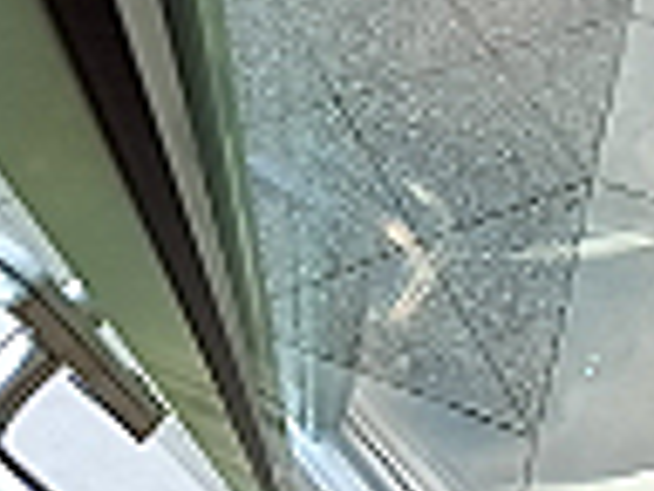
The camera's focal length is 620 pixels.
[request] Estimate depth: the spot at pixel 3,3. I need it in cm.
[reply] 13.8 centimetres.
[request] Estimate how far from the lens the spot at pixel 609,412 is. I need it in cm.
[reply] 109.5 centimetres.
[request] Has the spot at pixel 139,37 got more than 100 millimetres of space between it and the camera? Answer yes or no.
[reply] Yes.
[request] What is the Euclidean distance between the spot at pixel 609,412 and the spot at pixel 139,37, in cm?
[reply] 115.3 centimetres.
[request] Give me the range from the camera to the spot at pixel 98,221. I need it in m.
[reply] 0.207 metres.
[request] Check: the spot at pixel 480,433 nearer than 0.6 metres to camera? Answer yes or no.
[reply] No.
